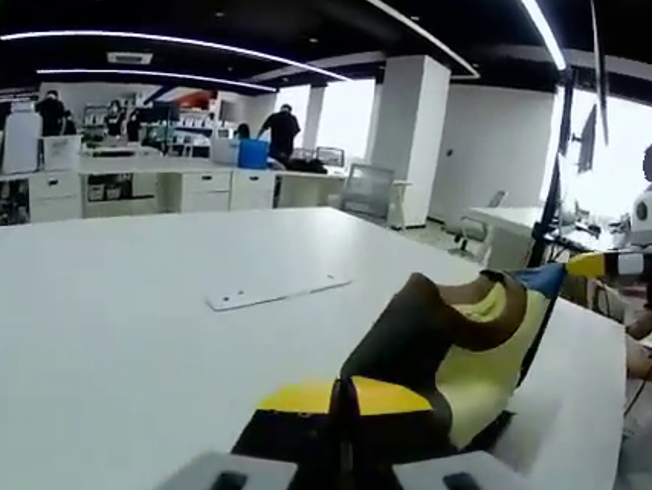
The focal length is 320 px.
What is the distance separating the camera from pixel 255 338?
427 millimetres

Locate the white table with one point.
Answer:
(66, 342)

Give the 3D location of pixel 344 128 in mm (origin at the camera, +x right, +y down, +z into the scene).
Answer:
(335, -2198, 5823)

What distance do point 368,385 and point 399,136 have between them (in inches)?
179.39

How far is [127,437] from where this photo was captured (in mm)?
221

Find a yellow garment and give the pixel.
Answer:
(490,354)

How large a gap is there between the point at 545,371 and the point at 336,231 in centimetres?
74.8

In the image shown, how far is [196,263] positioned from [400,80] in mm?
4495

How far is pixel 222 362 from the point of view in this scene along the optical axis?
1.196 ft

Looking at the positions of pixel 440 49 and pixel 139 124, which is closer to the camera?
pixel 440 49

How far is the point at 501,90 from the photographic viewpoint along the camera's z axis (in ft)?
13.669

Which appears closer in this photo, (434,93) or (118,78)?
(434,93)

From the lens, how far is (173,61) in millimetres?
5173

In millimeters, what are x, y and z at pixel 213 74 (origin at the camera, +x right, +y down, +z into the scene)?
(-2378, -3519, 5707)

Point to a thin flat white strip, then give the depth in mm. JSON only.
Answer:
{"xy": [277, 289], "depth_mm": 576}

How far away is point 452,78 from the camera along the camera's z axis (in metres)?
4.654

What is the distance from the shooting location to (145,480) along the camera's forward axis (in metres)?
0.184

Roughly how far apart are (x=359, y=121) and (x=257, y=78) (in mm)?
2291

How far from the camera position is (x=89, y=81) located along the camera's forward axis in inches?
178.75

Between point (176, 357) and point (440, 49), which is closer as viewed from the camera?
point (176, 357)
